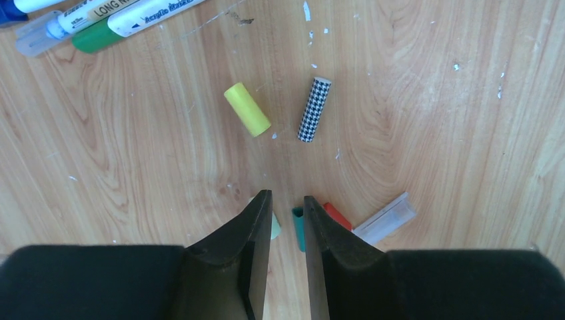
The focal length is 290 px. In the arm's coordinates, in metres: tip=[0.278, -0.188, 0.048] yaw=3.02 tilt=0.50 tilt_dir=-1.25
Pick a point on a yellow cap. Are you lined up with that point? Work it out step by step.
Yellow cap: at (254, 119)
Spot straight below the gripper: (300, 168)
Gap right in the image ≈ -0.024 m
Gap up in the image ≈ 0.033 m
Image right, in the arm's axes = (cos(yaw), sin(yaw)) = (cos(3.02), sin(3.02)) = (-0.993, 0.121)
Image up, in the arm's axes = (-sin(yaw), cos(yaw)) = (-0.121, -0.993)
Move = gap right × image right + gap up × image up = -0.024 × (-0.993, 0.121) + 0.033 × (-0.121, -0.993) = (0.020, -0.036) m
Target = tip + move = (0.278, -0.188) + (0.020, -0.036) = (0.298, -0.224) m
Length of the move = √(0.020² + (-0.036)²) = 0.041 m
Lined up (within 0.02 m)? 0.041 ≥ 0.02, so no
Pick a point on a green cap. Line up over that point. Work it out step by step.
Green cap: at (96, 37)
Spot straight below the gripper: (300, 168)
Gap right in the image ≈ -0.117 m
Gap up in the image ≈ 0.075 m
Image right, in the arm's axes = (cos(yaw), sin(yaw)) = (cos(3.02), sin(3.02)) = (-0.993, 0.121)
Image up, in the arm's axes = (-sin(yaw), cos(yaw)) = (-0.121, -0.993)
Move = gap right × image right + gap up × image up = -0.117 × (-0.993, 0.121) + 0.075 × (-0.121, -0.993) = (0.107, -0.089) m
Target = tip + move = (0.278, -0.188) + (0.107, -0.089) = (0.385, -0.277) m
Length of the move = √(0.107² + (-0.089)²) = 0.139 m
Lined up already (within 0.02 m)? 0.139 ≥ 0.02, so no
